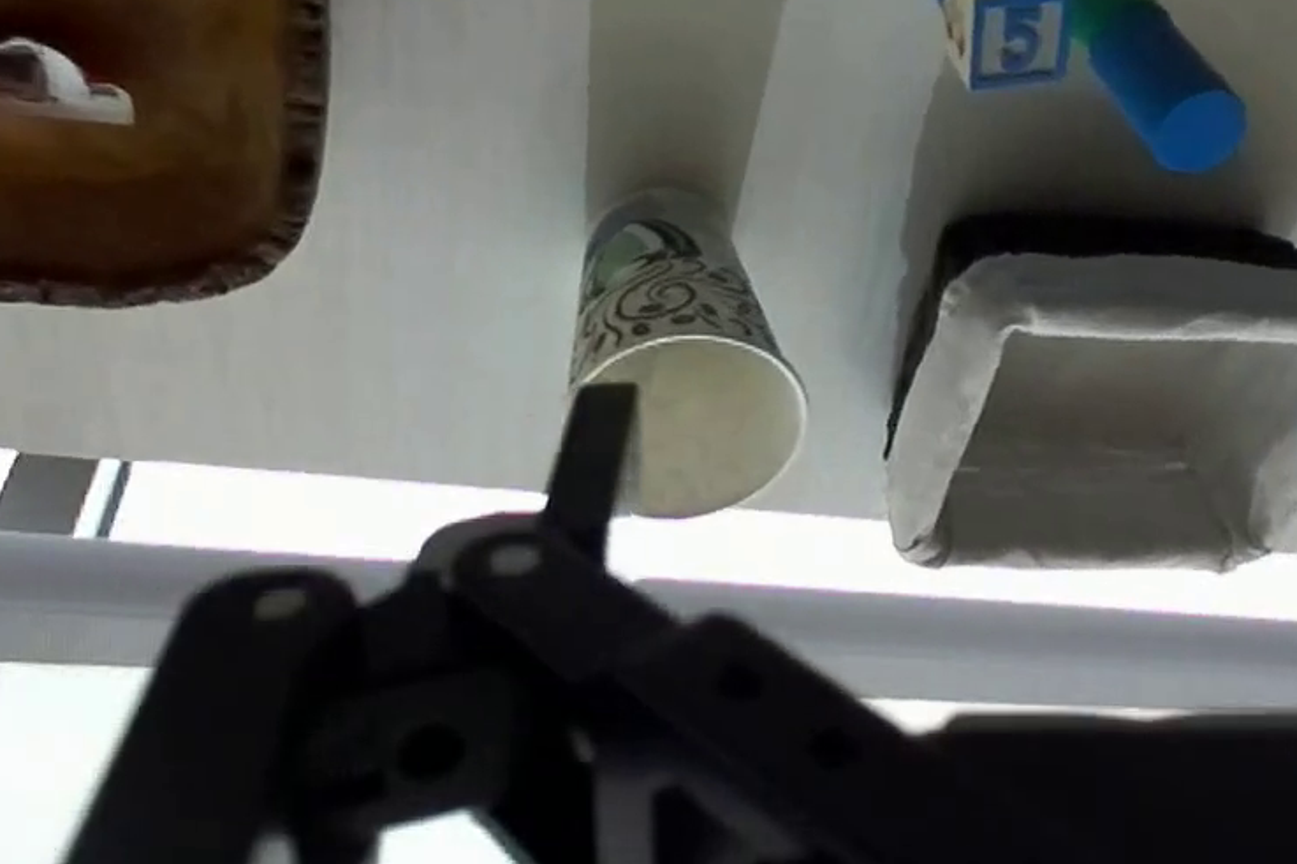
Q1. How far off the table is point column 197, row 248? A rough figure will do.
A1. Its height is 5 centimetres.

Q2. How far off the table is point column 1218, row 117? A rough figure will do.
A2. It's 12 centimetres up.

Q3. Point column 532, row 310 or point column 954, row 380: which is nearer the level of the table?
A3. Point column 532, row 310 is lower.

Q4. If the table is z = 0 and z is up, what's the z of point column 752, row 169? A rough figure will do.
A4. Its height is 0 centimetres.

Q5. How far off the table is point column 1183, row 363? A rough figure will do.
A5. Its height is 3 centimetres.

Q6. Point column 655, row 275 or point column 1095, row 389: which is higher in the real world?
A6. Point column 655, row 275 is higher.

